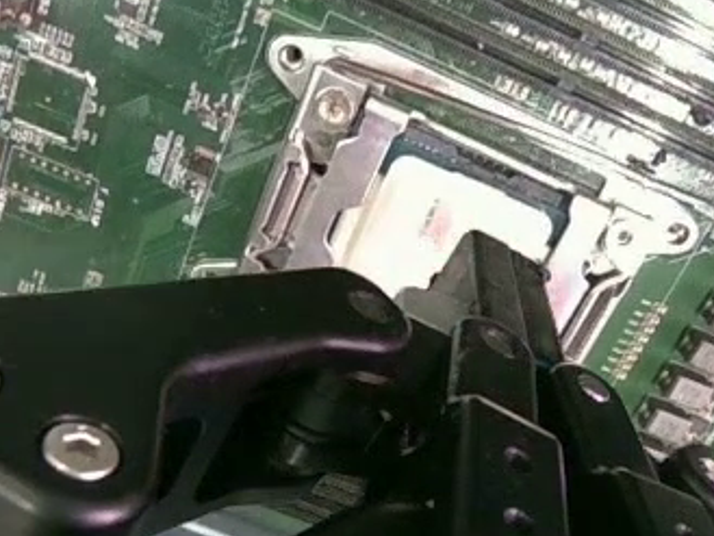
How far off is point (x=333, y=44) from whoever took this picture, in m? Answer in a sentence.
From the viewpoint of this photo, point (x=333, y=44) is 0.187 m away.

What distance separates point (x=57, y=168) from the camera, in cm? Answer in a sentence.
The range from the camera to point (x=57, y=168) is 20.4 cm.

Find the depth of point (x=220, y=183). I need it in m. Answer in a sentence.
The distance from the camera to point (x=220, y=183) is 0.201 m.

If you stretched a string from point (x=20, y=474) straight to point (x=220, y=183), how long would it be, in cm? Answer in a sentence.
Measured point to point, point (x=20, y=474) and point (x=220, y=183) are 13.9 cm apart.

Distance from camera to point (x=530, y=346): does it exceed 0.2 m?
nope

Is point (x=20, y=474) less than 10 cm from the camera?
yep

